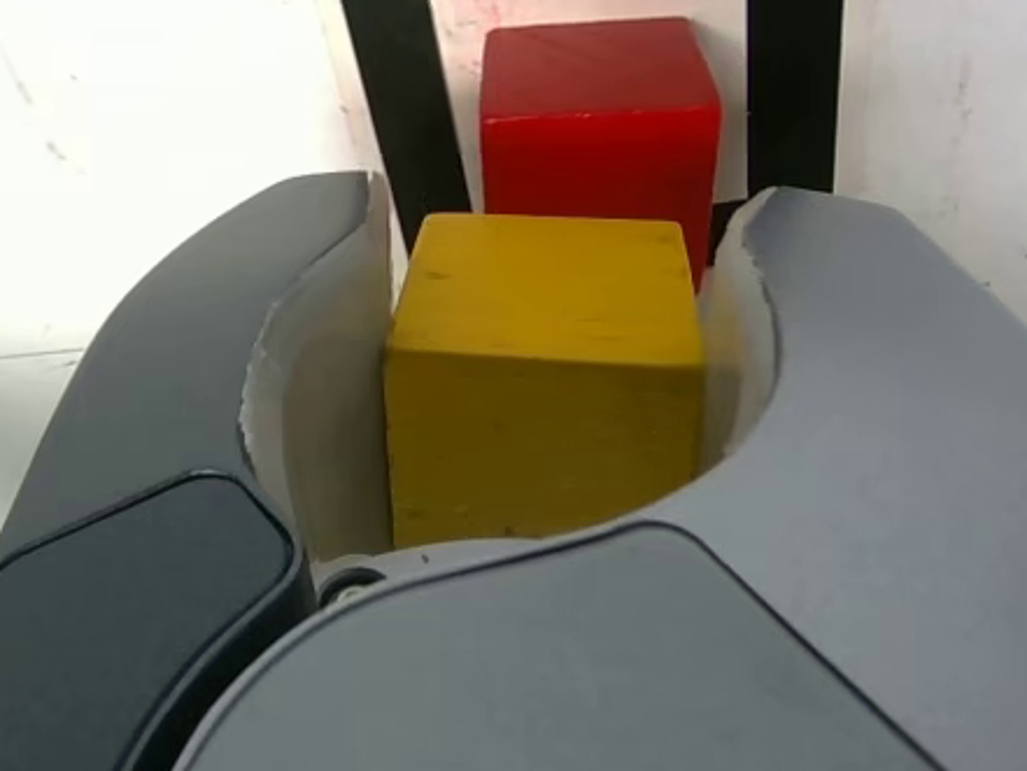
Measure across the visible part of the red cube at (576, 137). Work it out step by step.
Actual size ≈ 4.0 cm
Edges: (481, 130), (718, 149)
Size in the image = √((718 − 481)² + (149 − 130)²) = 238 px
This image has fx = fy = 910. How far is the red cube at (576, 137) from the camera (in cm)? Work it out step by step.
Depth = focal length × actual size / size in the image = 910 × 4.0 / 238 = 15.3 cm
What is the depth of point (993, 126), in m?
0.187
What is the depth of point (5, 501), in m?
0.300
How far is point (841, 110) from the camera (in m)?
0.189
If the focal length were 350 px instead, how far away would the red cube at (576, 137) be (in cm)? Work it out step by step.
Depth = focal length × actual size / size in the image = 350 × 4.0 / 238 = 5.9 cm
